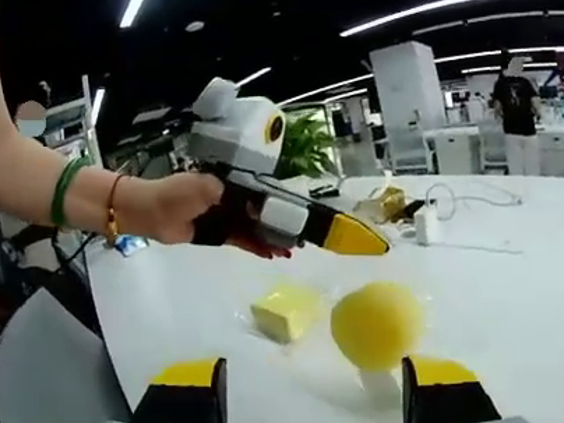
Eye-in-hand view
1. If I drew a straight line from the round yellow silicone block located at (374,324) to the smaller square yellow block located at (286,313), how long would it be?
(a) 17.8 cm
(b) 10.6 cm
a
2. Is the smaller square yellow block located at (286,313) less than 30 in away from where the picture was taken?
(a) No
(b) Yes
b
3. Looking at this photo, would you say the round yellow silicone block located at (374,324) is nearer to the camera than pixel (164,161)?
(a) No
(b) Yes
b
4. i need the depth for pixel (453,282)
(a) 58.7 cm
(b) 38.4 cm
b
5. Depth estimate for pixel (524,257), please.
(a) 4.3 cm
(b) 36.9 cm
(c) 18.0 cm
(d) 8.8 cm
b
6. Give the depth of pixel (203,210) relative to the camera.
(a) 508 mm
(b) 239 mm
b
